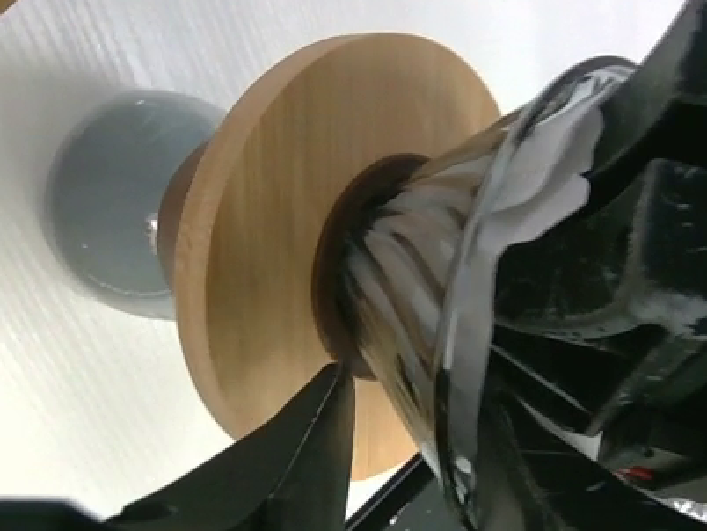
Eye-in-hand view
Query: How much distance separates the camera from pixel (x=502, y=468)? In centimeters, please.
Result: 9 cm
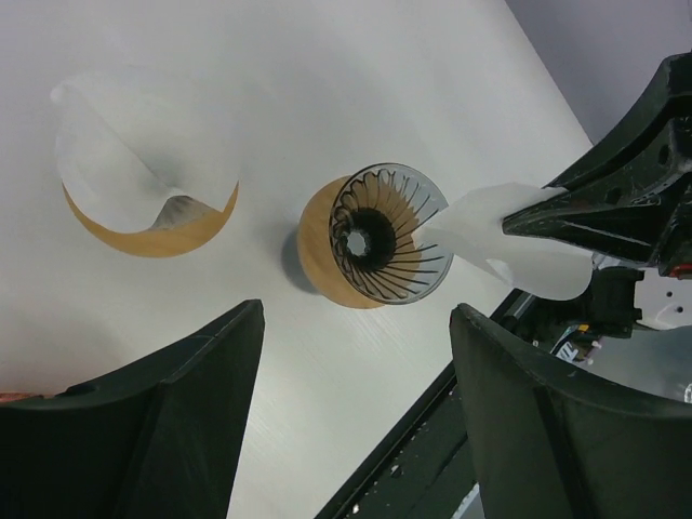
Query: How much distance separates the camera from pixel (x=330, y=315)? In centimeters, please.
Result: 51 cm
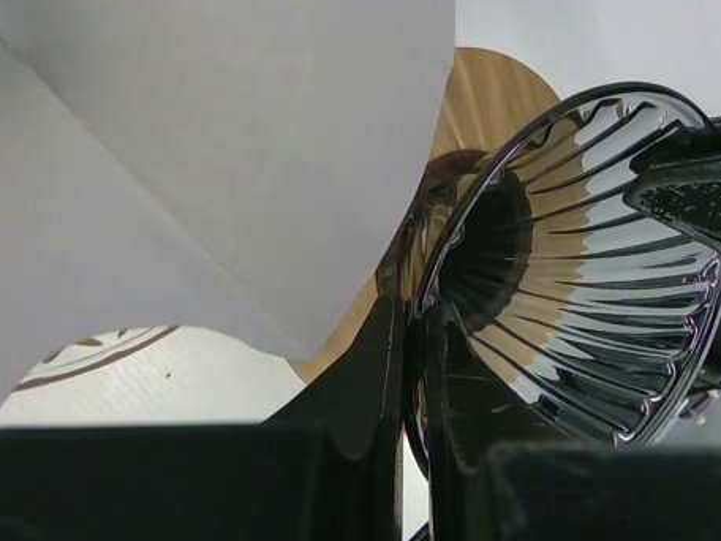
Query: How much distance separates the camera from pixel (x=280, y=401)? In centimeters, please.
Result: 33 cm
